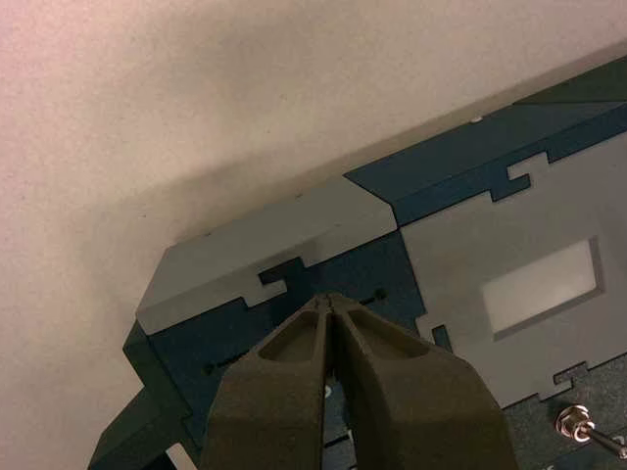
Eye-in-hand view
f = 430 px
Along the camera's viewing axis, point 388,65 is 9 in out.
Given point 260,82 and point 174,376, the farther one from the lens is point 260,82.
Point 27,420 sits 9 in from the camera.
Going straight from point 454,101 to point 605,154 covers 4 in.
